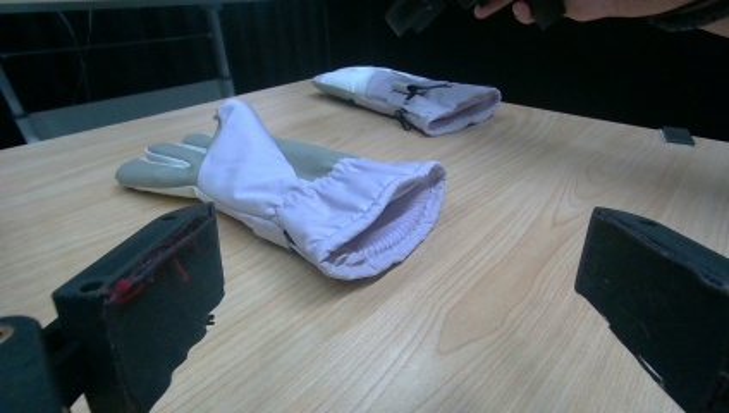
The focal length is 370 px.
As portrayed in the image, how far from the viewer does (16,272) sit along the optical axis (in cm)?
21.0

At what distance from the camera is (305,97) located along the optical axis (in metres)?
0.530

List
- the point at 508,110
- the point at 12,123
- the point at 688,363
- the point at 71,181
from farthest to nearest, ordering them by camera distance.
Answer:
the point at 12,123 > the point at 508,110 > the point at 71,181 > the point at 688,363

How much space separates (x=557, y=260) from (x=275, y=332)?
0.154 meters

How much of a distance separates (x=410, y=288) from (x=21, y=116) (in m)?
1.639

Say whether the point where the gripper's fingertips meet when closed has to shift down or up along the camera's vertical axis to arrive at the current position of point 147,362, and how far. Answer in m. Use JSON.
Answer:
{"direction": "down", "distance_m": 0.020}

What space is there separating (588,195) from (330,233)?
196mm

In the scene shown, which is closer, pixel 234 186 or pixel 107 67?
pixel 234 186

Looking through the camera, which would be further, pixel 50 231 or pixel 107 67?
pixel 107 67

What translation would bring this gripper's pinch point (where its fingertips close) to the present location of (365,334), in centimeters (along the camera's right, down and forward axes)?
(-0.9, 4.9, 5.3)

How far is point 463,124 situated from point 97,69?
4.948 ft

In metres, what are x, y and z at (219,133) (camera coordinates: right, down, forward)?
(-0.102, -0.052, 0.261)

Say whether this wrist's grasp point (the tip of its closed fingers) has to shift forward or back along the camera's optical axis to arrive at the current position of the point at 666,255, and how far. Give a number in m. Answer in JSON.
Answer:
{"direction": "back", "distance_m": 0.047}

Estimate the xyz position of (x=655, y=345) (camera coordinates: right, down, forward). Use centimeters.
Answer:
(5.5, 2.6, 7.0)

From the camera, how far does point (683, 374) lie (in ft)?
0.211

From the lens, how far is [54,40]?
124.7 cm

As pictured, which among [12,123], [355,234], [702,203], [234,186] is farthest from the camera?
[12,123]

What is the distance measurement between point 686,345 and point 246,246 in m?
0.206

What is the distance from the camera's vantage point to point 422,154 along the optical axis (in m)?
0.341

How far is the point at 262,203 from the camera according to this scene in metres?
0.214

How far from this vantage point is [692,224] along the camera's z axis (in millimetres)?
231

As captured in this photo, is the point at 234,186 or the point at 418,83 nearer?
the point at 234,186

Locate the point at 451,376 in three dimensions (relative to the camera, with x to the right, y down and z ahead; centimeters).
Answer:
(3.4, 6.7, 14.7)

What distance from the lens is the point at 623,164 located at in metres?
0.307

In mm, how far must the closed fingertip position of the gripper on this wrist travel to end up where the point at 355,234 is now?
71

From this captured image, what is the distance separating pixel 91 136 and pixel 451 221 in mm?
411

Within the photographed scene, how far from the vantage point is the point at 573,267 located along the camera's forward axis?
19.9 centimetres
